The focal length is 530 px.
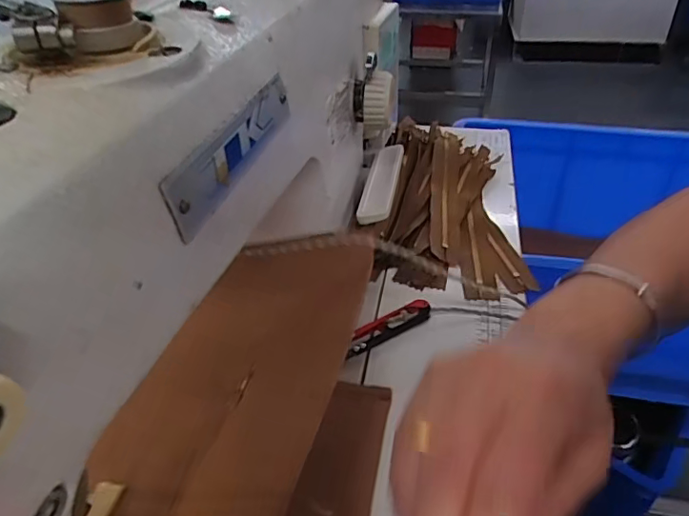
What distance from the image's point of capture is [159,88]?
0.17m

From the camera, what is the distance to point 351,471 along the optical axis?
301 mm

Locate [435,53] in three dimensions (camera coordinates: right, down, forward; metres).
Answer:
(0.456, -1.025, 2.636)

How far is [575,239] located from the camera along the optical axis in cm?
85.8

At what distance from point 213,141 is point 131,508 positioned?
20.7 cm

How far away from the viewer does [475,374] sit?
0.703 ft

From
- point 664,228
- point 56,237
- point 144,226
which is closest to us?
point 56,237

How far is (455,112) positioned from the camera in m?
2.31

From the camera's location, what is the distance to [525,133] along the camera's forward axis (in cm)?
78.9

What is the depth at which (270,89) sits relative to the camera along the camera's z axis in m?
0.23

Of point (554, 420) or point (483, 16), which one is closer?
point (554, 420)

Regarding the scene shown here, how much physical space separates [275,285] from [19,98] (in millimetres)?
205

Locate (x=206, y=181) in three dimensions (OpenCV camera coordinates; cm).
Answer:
(-4.9, -2.7, 19.0)

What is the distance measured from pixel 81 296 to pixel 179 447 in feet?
0.63

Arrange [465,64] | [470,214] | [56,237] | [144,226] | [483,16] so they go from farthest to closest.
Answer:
[465,64], [483,16], [470,214], [144,226], [56,237]

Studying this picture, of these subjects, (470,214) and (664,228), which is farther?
(470,214)

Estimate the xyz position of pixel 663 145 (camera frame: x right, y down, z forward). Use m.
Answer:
(0.463, -0.164, 0.747)

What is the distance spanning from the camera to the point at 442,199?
49.0 cm

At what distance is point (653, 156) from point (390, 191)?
1.853 ft

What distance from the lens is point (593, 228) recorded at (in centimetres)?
84.5

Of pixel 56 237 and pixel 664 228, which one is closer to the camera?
pixel 56 237

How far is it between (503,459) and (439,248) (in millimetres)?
265
